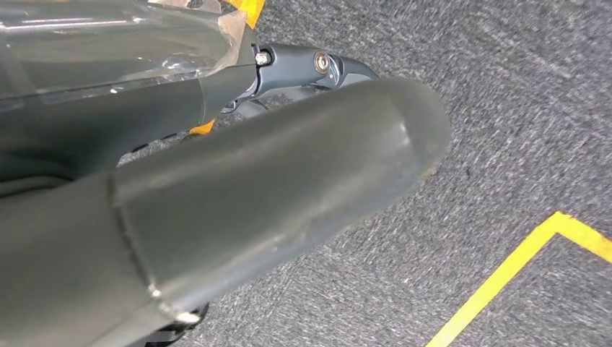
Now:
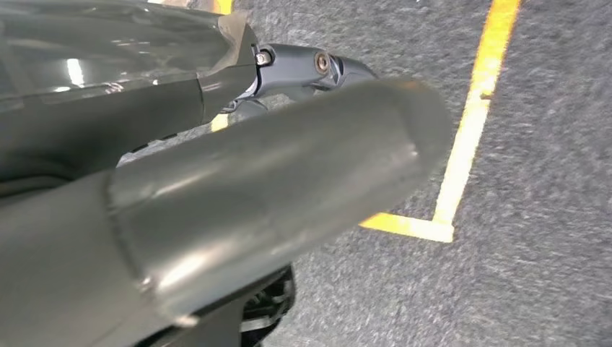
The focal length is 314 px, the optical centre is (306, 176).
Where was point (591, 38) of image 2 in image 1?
[509, 117]
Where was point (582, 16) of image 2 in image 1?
[507, 97]
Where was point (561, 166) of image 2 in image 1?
[464, 212]
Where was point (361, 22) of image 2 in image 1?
[334, 42]
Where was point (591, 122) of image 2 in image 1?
[494, 183]
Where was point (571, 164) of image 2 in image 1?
[472, 212]
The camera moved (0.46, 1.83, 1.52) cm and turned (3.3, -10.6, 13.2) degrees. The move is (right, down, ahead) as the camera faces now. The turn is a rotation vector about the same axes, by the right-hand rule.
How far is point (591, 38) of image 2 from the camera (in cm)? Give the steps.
Match in image 1: (509, 117)
Lens distortion: small
With the camera's turn undone = (509, 117) rotated by (-3.3, 10.6, -13.2) degrees = (578, 70)
Shift in y = 70 − 38 = 32 px
Pixels from centre = 70 − 176 = -106 px
Depth = (focal length × move down − pixels from centre × move ahead) / shift = (314 × 1.83 − (-106) × 1.52) / 32 = (574.62 − (-161.12)) / 32 = 735.74 / 32 = 23.0 cm
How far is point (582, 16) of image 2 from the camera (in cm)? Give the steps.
Match in image 1: (507, 97)
Lens distortion: small
With the camera's turn undone = (507, 97) rotated by (-3.3, 10.6, -13.2) degrees = (569, 50)
Shift in y = 50 − 16 = 34 px
Pixels from centre = 50 − 176 = -126 px
Depth = (focal length × move down − pixels from centre × move ahead) / shift = (314 × 1.83 − (-126) × 1.52) / 34 = (574.62 − (-191.52)) / 34 = 766.14 / 34 = 22.5 cm
